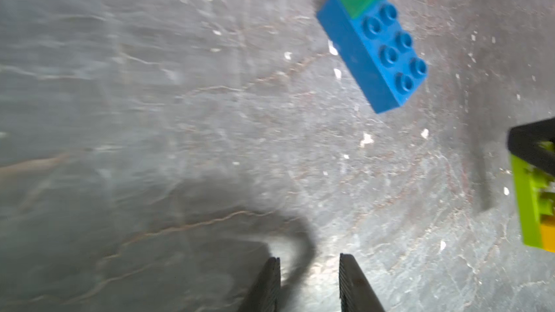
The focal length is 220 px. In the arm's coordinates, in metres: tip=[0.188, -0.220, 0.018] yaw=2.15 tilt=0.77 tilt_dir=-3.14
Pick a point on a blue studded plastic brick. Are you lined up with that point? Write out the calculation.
Blue studded plastic brick: at (371, 41)
Going straight down, the gripper lands at: (301, 264)
Gap right in the image: about 0.030 m
Gap up in the image: about 0.102 m
Image right, in the arm's axes = (cos(yaw), sin(yaw)) = (cos(2.15), sin(2.15)) = (-0.547, 0.837)
Image up, in the arm's axes = (-sin(yaw), cos(yaw)) = (-0.837, -0.547)
Move = gap right * image right + gap up * image up = 0.030 * (-0.547, 0.837) + 0.102 * (-0.837, -0.547) = (-0.102, -0.031) m
Target = tip + move = (0.188, -0.220) + (-0.102, -0.031) = (0.086, -0.251) m
Distance to move = sqrt((-0.102)^2 + (-0.031)^2) = 0.107 m
Lined up (within 0.02 m)? 0.107 >= 0.02, so no
